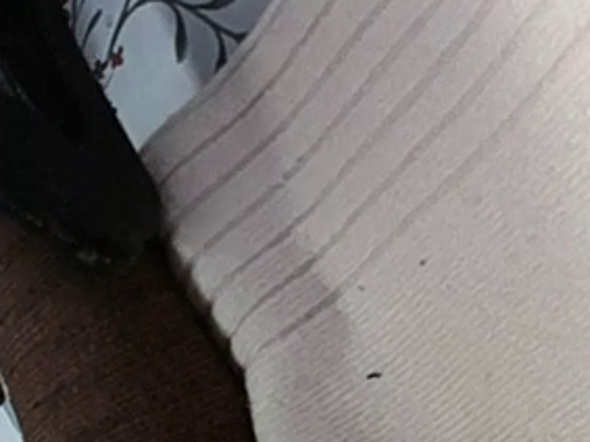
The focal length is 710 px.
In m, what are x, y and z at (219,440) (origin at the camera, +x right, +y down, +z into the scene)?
(-0.009, 0.029, 0.090)

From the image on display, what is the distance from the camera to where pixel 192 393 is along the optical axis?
0.304 feet

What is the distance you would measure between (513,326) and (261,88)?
0.166 ft

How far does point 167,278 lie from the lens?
104 millimetres

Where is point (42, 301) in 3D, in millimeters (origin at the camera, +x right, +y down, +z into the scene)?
(-35, 12, 95)

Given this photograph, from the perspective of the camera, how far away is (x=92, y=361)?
9.1cm

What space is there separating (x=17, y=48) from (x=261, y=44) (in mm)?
37

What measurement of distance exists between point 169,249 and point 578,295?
0.197 feet

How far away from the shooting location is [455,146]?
0.291ft

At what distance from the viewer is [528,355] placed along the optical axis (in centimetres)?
8.3

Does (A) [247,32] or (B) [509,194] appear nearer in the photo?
(B) [509,194]

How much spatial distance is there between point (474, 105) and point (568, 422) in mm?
40

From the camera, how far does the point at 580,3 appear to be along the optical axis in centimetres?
7.9

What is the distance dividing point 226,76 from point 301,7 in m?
0.02

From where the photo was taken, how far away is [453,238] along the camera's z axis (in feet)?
0.29

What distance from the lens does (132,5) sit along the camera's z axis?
0.13 metres

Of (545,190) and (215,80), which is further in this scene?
(215,80)

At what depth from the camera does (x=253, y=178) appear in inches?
4.15

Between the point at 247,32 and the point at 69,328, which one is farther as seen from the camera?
the point at 247,32

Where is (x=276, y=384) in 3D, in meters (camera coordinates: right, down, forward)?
(-0.002, 0.022, 0.095)
